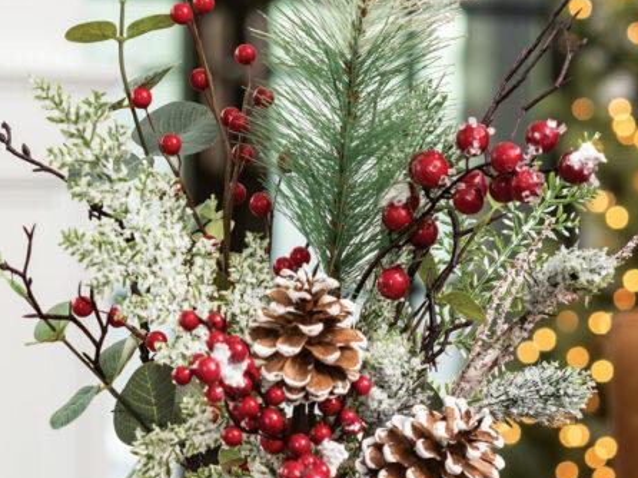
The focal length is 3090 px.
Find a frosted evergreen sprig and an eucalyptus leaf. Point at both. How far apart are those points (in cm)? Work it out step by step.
Frosted evergreen sprig: at (540, 394), depth ≈ 165.3 cm
Eucalyptus leaf: at (185, 125), depth ≈ 171.7 cm
Offset across the image ≈ 24.3 cm
Depth offset = 171.7 − 165.3 = 6.4 cm
Straight-line distance = √(offset across the image² + depth offset²) = √(24.3² + 6.4²) = 25.1 cm
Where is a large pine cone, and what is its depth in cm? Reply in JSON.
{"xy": [431, 465], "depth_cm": 157.9}
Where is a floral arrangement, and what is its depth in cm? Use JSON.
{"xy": [368, 272], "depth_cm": 164.9}
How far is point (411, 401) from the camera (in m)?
1.626
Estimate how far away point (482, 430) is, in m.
1.589
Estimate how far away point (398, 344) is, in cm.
162.9
